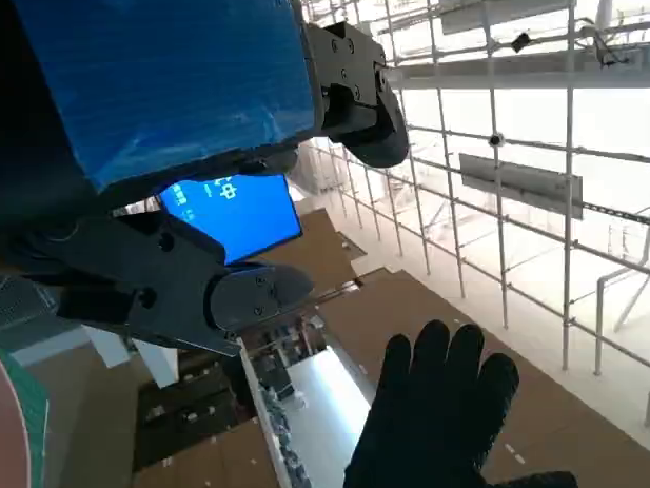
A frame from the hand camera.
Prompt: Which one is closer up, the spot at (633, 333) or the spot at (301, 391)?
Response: The nearer one is the spot at (633, 333).

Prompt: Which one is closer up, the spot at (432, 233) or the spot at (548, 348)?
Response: The nearer one is the spot at (548, 348).

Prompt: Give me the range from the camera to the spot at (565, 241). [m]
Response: 2.93 m.

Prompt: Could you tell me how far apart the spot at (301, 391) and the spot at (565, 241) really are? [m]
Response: Looks like 2.21 m.

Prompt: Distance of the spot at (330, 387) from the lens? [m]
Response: 3.12 m.

